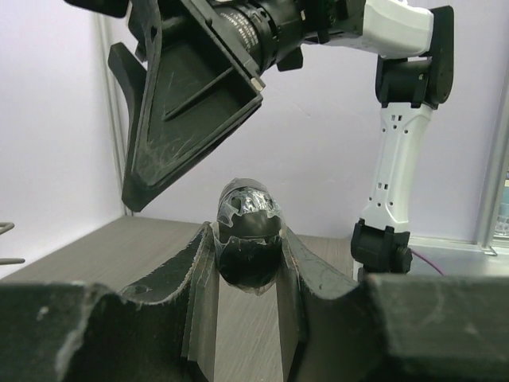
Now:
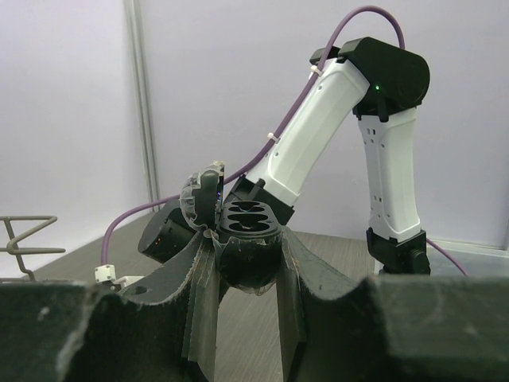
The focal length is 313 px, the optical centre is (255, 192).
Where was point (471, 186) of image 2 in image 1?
[443, 183]
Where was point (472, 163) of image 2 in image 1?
[444, 161]
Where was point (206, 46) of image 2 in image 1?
hidden
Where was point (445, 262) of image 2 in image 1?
[419, 258]
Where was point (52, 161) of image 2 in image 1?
[12, 163]
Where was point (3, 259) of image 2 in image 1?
out of view
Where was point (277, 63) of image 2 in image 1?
hidden
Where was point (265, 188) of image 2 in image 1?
hidden
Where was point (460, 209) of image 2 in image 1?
[434, 206]
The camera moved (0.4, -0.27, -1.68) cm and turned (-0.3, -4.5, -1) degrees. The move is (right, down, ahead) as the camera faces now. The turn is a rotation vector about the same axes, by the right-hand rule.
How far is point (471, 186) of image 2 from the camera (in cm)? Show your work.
In image 1: (443, 183)
Lens distortion: small
Without the rotation = (443, 183) rotated by (0.3, 4.5, 1) degrees = (478, 185)
Shift in x = 478 - 471 = 7 px, too small to triangulate
Estimated depth ≈ 72.5 cm
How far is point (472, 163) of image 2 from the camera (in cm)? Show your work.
In image 1: (444, 161)
Lens distortion: small
Without the rotation = (444, 161) rotated by (0.3, 4.5, 1) degrees = (480, 161)
Shift in x = 480 - 472 = 8 px, too small to triangulate
Estimated depth ≈ 71.1 cm
